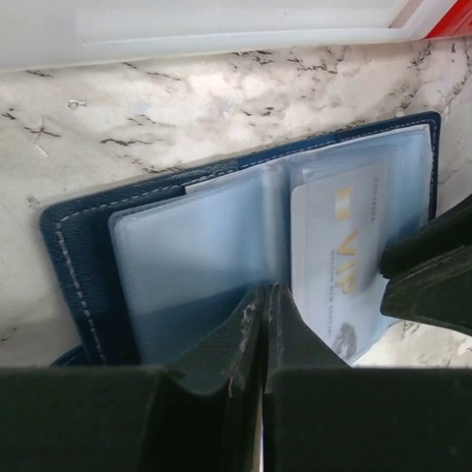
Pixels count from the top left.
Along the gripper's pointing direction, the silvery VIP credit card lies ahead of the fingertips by 34 mm.
